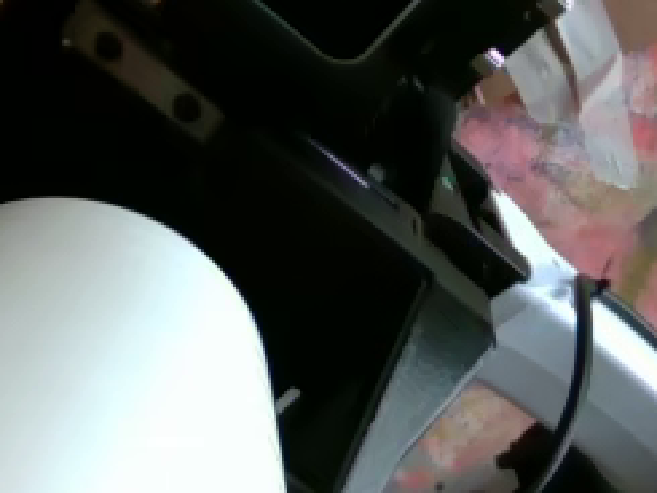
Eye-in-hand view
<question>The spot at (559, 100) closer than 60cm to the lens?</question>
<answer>no</answer>
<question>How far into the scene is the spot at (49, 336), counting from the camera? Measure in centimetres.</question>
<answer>From where the picture was taken, the spot at (49, 336) is about 8.6cm away.</answer>
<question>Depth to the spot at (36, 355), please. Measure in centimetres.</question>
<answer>The spot at (36, 355) is at a depth of 8.2cm.</answer>
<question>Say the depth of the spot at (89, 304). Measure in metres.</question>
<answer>The z-distance from the camera to the spot at (89, 304) is 0.095m.</answer>
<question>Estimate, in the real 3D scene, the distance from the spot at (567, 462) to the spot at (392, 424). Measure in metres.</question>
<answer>Straight-line distance, the spot at (567, 462) to the spot at (392, 424): 0.316m.</answer>
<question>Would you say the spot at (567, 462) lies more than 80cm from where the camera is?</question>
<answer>no</answer>
